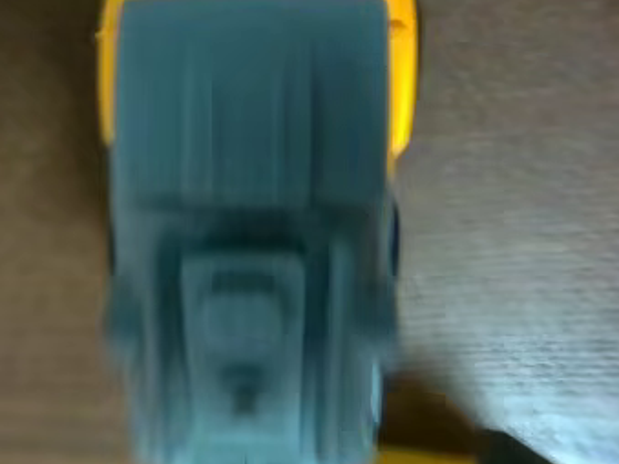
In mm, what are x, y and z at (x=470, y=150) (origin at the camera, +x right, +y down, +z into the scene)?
(39, -20, 157)

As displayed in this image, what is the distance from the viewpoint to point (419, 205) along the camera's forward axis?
0.160 metres

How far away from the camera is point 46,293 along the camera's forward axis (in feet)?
0.525

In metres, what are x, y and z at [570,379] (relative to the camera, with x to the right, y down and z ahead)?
(0.070, 0.040, 0.174)

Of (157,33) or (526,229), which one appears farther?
(526,229)

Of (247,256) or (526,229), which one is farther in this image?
(526,229)

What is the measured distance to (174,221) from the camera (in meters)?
0.089

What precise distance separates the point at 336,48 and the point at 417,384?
113 millimetres

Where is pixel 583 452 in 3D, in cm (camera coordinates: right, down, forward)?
(7.6, 6.2, 18.0)

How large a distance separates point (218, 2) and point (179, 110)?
0.054 feet

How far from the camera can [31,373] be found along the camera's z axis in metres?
0.166

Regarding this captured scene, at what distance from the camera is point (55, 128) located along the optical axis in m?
0.149

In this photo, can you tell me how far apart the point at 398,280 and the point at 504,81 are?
2.18 inches

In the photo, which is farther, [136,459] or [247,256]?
[136,459]

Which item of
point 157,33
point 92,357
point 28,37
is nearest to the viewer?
point 157,33

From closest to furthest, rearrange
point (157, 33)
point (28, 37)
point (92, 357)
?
point (157, 33) < point (28, 37) < point (92, 357)

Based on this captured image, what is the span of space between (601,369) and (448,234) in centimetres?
5.7

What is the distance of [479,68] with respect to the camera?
153 mm

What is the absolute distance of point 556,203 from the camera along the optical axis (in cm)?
16.2

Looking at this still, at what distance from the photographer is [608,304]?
16.9 cm

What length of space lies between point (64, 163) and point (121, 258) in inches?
2.90

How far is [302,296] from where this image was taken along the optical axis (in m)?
0.091
